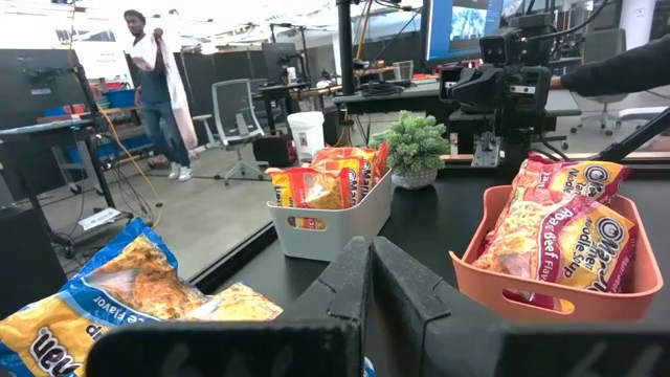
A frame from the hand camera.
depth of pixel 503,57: 0.52 m
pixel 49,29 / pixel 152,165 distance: 1.93 m
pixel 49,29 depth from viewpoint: 4.01 m
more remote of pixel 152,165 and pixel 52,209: pixel 152,165
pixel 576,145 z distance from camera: 3.69 m
